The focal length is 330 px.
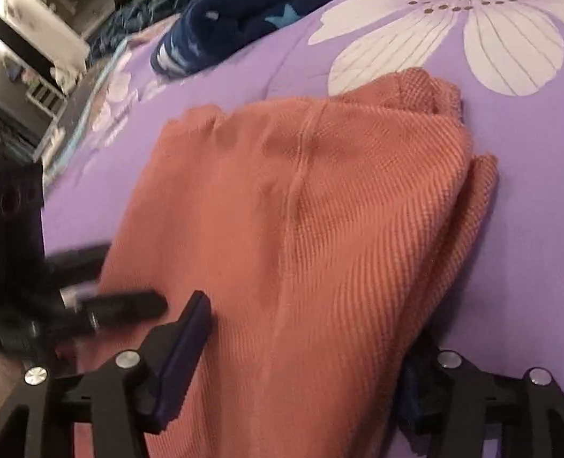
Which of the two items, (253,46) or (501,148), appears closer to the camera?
(501,148)

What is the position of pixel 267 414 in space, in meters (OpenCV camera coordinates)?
(-0.004, 0.054, 0.085)

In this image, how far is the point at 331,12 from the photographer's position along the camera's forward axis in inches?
8.81

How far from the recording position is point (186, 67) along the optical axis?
0.414m

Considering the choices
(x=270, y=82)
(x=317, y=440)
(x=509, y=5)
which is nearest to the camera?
(x=317, y=440)

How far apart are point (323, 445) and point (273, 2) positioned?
38.2 centimetres

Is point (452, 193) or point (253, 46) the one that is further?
point (253, 46)

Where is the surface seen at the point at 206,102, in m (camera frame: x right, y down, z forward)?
(-0.066, -0.110, 0.266)

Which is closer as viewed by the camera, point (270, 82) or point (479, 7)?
point (479, 7)

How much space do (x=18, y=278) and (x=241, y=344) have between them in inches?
6.70

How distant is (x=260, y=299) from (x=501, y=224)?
85 millimetres

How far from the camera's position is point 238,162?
6.17 inches

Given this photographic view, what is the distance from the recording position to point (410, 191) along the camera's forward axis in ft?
0.305

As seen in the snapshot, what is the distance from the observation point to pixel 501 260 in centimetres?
8.1

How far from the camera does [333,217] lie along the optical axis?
0.361 ft

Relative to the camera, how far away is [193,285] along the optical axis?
0.471 ft

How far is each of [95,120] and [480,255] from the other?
859mm

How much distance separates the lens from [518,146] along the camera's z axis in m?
0.090

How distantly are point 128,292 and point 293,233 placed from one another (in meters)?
0.100

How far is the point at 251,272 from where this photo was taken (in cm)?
12.2

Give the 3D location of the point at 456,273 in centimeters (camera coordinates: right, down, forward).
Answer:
(5.0, 1.3, 8.4)

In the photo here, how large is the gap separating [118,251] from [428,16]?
23.4 cm

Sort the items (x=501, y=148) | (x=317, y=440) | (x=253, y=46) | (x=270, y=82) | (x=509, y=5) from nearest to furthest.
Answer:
(x=317, y=440)
(x=501, y=148)
(x=509, y=5)
(x=270, y=82)
(x=253, y=46)
